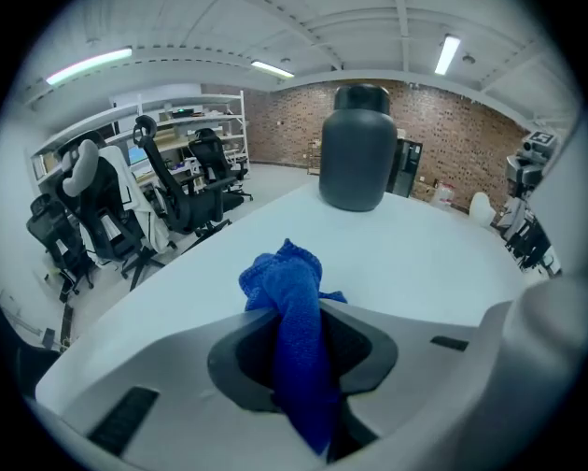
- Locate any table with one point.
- (x=423, y=258)
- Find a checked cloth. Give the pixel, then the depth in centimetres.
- Not in this picture
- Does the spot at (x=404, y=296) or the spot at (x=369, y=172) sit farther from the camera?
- The spot at (x=369, y=172)
